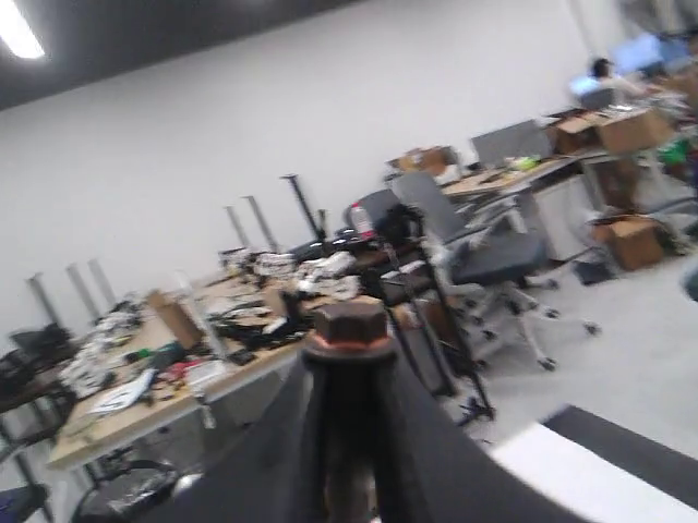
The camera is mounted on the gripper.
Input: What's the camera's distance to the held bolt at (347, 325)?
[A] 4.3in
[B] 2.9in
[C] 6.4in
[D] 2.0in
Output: A
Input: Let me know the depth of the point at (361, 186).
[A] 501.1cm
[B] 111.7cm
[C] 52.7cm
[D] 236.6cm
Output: A
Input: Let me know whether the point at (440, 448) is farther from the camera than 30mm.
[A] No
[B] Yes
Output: B
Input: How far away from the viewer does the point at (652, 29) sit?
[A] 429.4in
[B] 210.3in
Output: B
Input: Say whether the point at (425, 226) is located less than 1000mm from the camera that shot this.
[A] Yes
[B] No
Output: B
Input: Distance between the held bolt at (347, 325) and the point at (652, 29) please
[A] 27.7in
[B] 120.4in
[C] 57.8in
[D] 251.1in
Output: D
